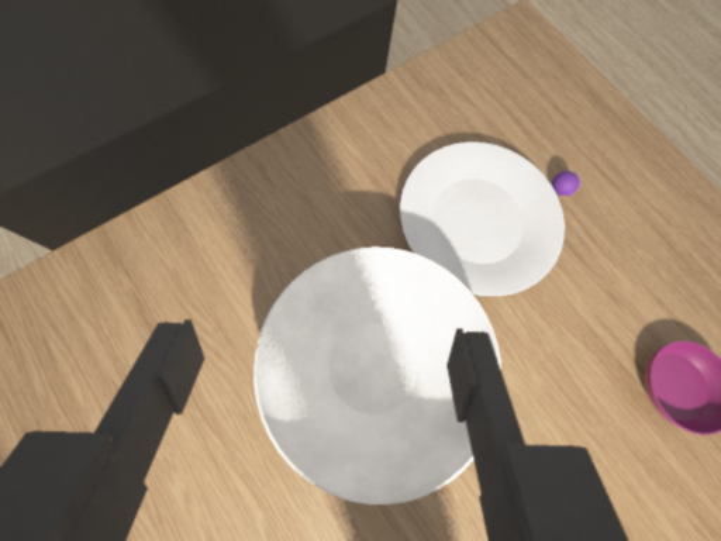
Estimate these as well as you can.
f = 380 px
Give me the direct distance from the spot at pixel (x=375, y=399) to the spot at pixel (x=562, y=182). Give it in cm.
32.8 cm
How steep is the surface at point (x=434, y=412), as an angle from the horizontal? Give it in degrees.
38 deg
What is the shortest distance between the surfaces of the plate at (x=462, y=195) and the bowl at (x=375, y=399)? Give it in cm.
3.2 cm
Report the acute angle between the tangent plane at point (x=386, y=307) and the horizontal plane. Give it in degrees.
35 deg
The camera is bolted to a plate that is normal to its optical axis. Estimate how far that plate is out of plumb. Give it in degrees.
73 deg
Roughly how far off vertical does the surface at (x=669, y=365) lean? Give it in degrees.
90 deg
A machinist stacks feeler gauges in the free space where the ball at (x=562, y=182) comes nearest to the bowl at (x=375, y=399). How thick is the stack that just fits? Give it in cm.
20.2 cm
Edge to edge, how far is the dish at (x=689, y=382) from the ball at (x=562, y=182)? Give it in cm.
19.1 cm
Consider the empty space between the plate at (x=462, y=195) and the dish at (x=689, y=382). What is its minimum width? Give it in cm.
13.5 cm
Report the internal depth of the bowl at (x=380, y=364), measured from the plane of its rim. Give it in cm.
6.5 cm
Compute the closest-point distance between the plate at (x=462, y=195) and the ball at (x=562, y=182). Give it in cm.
0.6 cm
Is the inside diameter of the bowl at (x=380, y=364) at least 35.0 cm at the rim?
no
